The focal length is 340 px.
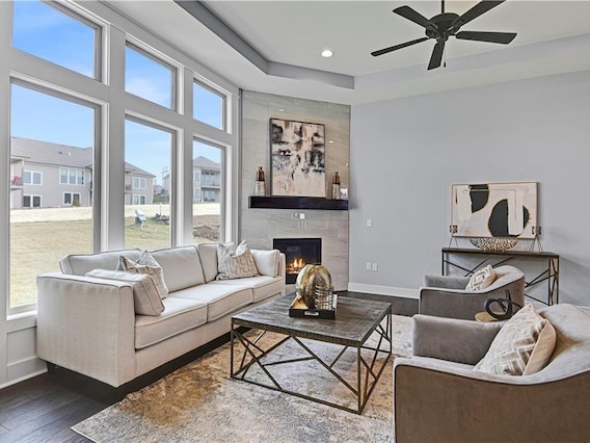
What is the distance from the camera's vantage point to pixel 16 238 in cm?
270

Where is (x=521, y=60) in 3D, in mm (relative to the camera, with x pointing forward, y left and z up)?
(3912, -2687, 1898)

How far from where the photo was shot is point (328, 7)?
330cm

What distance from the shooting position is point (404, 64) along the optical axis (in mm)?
4505

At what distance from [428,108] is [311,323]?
3.98m

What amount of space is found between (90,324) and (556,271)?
4.97m

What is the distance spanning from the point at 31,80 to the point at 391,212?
443cm

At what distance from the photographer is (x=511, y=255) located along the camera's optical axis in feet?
13.8

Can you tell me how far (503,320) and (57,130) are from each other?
370cm

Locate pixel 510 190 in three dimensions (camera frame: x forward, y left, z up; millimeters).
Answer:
(4436, -2890, 411)

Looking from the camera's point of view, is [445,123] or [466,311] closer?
[466,311]

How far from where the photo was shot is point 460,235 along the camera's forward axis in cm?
470

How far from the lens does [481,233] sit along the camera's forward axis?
457cm

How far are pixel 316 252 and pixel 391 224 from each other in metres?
1.26

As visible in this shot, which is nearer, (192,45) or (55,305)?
(55,305)

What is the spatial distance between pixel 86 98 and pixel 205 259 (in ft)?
6.30

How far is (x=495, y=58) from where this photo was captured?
159 inches

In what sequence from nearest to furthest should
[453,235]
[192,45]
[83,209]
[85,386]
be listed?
[85,386]
[83,209]
[192,45]
[453,235]

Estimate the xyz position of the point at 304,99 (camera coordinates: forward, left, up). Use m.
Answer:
(5.38, -0.16, 1.94)

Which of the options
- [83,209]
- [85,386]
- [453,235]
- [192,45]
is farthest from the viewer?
[453,235]

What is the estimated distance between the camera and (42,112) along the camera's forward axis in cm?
288

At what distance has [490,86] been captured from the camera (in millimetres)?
4561

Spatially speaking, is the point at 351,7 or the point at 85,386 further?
the point at 351,7
